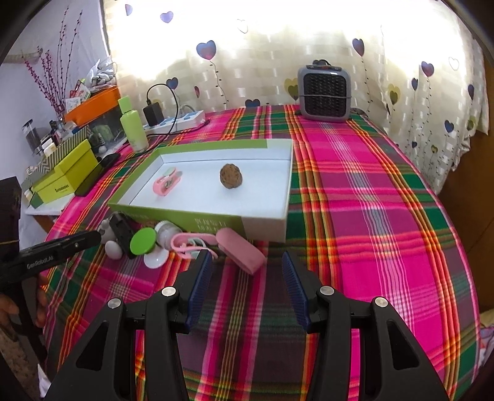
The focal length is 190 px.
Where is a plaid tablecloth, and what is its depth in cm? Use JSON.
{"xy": [370, 191], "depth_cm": 20.4}
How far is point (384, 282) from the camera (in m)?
0.126
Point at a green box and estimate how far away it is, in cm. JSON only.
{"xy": [185, 221], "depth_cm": 19.1}
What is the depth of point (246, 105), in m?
0.524
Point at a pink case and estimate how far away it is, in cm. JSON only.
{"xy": [239, 251], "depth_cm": 15.5}
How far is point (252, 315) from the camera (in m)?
0.134
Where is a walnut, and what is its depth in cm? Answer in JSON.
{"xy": [231, 176], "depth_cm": 23.3}
